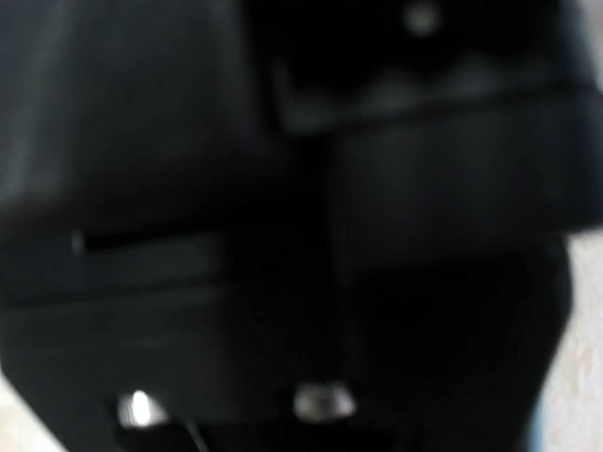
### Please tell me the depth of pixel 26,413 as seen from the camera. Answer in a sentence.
It's about 18.7 cm away.

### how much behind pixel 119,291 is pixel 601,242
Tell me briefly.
Close to 32.7 cm.

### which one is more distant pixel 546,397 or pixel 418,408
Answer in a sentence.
I think pixel 546,397.

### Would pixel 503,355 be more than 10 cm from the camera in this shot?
no

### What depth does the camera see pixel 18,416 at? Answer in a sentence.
It's roughly 18.5 cm from the lens.

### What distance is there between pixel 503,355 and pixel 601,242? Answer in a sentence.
That's roughly 40.6 cm.

